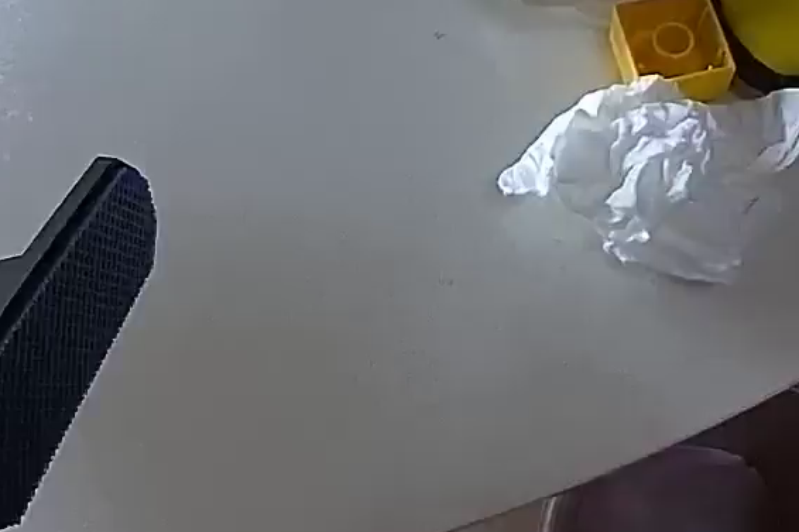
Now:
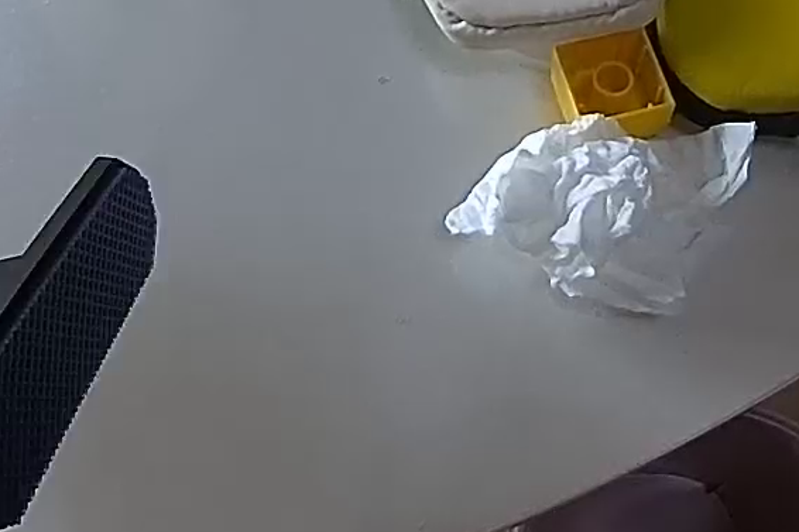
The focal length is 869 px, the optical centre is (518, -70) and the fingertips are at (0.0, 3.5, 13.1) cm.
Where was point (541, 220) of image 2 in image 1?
[597, 182]
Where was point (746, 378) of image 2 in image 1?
[798, 351]
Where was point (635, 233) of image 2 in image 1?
[692, 198]
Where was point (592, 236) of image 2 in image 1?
[647, 200]
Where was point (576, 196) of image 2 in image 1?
[633, 159]
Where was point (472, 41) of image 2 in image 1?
out of view
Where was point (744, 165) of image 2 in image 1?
out of view
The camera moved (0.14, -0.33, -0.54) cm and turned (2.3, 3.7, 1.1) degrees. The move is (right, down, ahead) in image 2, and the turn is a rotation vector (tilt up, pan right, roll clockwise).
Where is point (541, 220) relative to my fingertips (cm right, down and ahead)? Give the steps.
Match in image 1: (597, 182)
Lens distortion: small
Without the rotation = (597, 182) rotated by (-2.3, -3.7, -1.1) degrees = (546, 218)
Shift in x = 546 - 541 = 5 px, too small to triangulate
Depth by eye: about 24.7 cm
Right of the camera: about 0.7 cm
Down from the camera: about 8.6 cm
Offset = (right, down, depth) - fingertips = (0.7, 8.6, 24.7) - (0.0, 3.5, 13.1) = (0.7, 5.1, 11.6) cm
Between the fingers? no
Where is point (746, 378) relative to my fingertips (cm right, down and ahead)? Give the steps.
Match in image 1: (798, 351)
Lens distortion: too large to triangulate
Depth by eye: about 22.8 cm
Right of the camera: about 6.8 cm
Down from the camera: about 13.4 cm
Offset = (right, down, depth) - fingertips = (6.8, 13.4, 22.8) - (0.0, 3.5, 13.1) = (6.8, 9.9, 9.7) cm
Between the fingers? no
